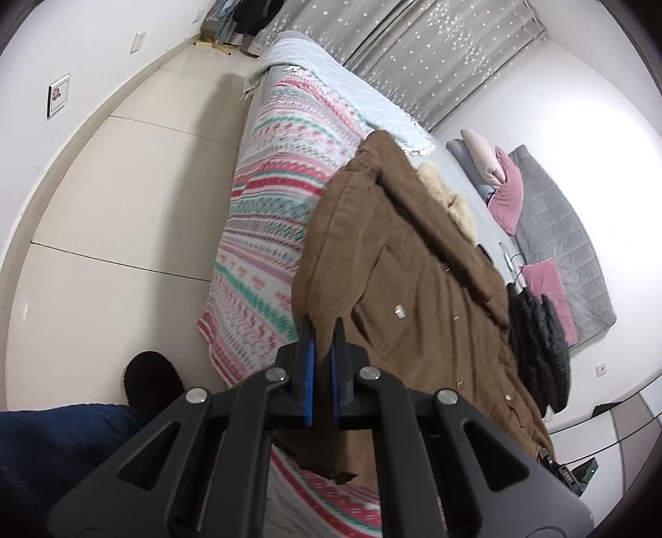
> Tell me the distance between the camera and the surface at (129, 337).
About 43.4cm
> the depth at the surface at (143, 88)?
About 73.7cm
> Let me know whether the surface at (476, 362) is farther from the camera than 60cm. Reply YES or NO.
NO
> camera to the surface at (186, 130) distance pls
About 79.3cm
